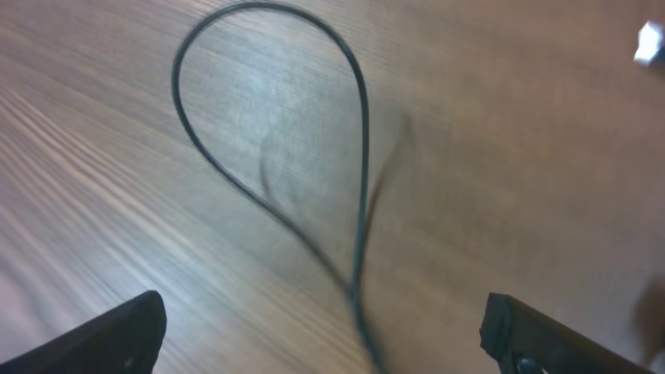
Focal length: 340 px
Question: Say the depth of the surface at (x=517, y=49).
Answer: 181 millimetres

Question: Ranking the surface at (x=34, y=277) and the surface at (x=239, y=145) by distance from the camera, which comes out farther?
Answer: the surface at (x=34, y=277)

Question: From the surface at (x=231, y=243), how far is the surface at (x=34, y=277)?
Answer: 169 millimetres

